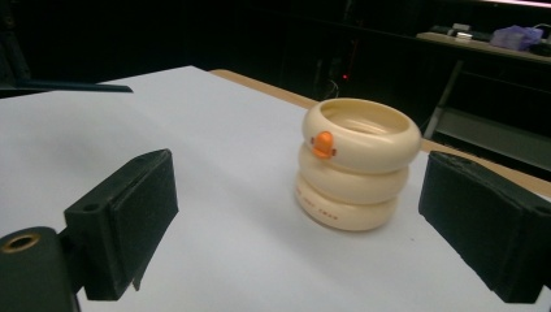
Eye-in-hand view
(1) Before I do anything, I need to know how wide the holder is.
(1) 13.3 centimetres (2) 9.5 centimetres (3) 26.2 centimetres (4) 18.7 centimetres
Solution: 2
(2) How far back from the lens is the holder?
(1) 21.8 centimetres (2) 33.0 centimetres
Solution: 1
